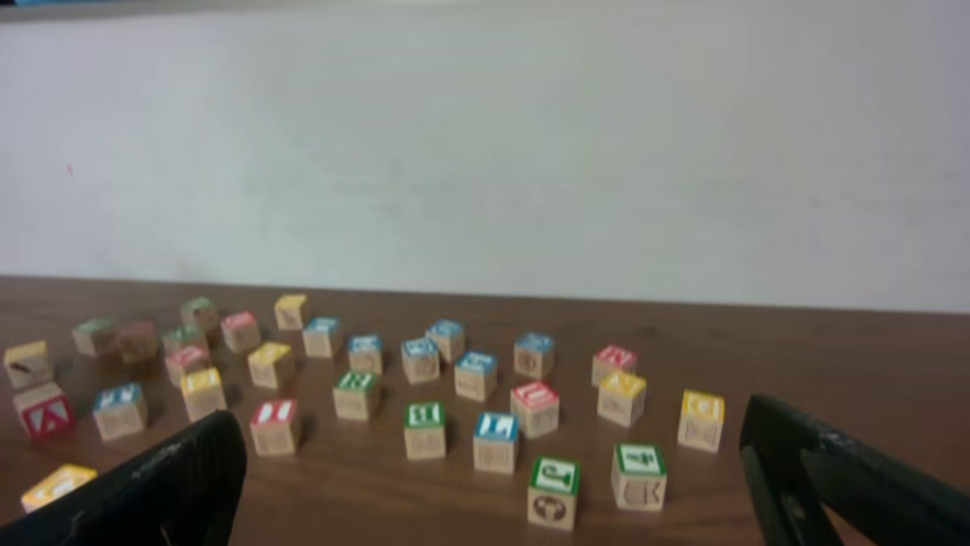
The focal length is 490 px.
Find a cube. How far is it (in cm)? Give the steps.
Pixel: (553, 483)
Endpoints: (528, 490), (576, 496)
Size in pixels = √((576 - 528)² + (496 - 490)²) = 48 px
True size ≈ 3.0 cm
Distance from the camera = focal length × true size / size in pixels = 490 × 3.0 / 48 = 30.6 cm
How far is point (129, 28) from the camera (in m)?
0.603
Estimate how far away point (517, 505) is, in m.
0.336
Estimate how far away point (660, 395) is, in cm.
44.8
